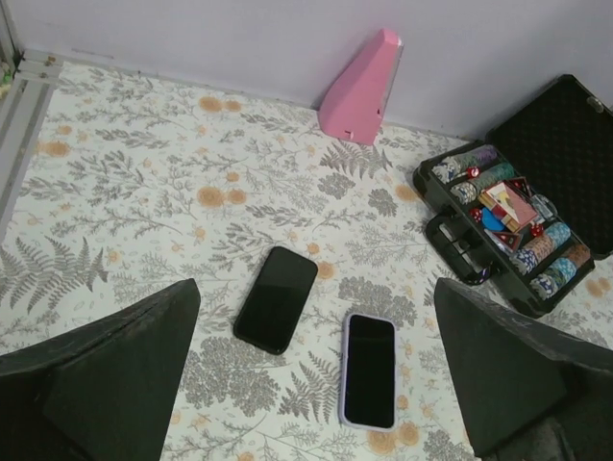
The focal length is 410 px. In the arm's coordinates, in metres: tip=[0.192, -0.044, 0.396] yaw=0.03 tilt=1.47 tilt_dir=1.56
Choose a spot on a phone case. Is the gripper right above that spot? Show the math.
Phone case: at (343, 379)
Spot straight below the gripper: (199, 435)
Error right in the image ≈ 0.171 m
Error up in the image ≈ 0.073 m
Image right, in the arm's axes = (cos(yaw), sin(yaw)) = (cos(0.03), sin(0.03)) = (1.000, 0.030)
Image up, in the arm's axes = (-sin(yaw), cos(yaw)) = (-0.030, 1.000)
Move = error right × image right + error up × image up = 0.171 × (1.000, 0.030) + 0.073 × (-0.030, 1.000) = (0.169, 0.078) m
New position = tip + move = (0.192, -0.044) + (0.169, 0.078) = (0.361, 0.034) m
Distance to move = √(0.169² + 0.078²) = 0.186 m
Lined up (within 0.02 m)? 0.186 ≥ 0.02, so no
